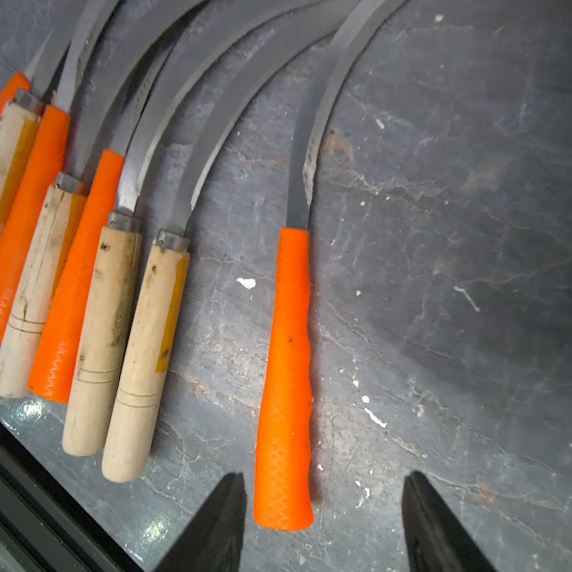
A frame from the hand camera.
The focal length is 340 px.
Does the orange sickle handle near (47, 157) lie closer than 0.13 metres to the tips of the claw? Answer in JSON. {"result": false}
